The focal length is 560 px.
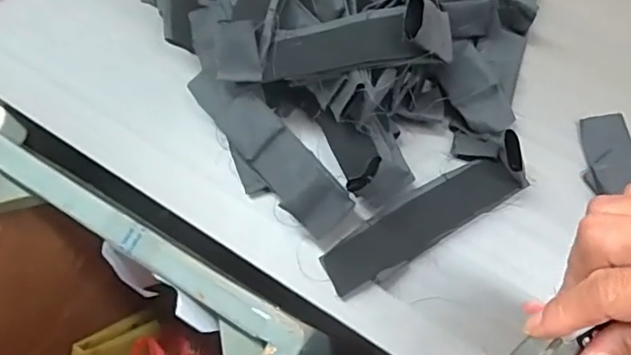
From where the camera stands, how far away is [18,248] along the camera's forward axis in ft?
2.494

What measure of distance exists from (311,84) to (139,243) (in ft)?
0.713

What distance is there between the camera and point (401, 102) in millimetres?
507

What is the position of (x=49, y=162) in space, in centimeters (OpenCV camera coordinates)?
(-26.4, -1.7, 60.0)

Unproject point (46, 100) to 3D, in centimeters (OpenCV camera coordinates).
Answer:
(-27.7, -8.2, 61.6)

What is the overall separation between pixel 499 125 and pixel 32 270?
0.655 metres

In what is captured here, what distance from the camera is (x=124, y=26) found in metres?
0.615

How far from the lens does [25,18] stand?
666mm

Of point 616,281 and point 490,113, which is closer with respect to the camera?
point 616,281

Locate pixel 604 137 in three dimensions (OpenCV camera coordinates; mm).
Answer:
(266, -36, 481)

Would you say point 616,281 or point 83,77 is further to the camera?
point 83,77

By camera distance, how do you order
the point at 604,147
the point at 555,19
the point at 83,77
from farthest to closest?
the point at 83,77, the point at 555,19, the point at 604,147

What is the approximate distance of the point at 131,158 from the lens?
57.1cm

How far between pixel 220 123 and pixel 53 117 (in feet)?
0.636

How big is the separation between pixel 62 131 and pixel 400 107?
34.6 cm

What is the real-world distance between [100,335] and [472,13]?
853 millimetres

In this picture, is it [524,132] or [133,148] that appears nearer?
[524,132]

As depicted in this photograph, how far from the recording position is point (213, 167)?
0.544m

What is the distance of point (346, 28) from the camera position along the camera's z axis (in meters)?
0.457

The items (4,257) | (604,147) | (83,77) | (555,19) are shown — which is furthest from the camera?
(4,257)

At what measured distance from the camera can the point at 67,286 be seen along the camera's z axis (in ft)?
2.996

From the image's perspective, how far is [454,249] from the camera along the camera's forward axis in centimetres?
48.1

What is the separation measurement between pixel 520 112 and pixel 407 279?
19.3cm
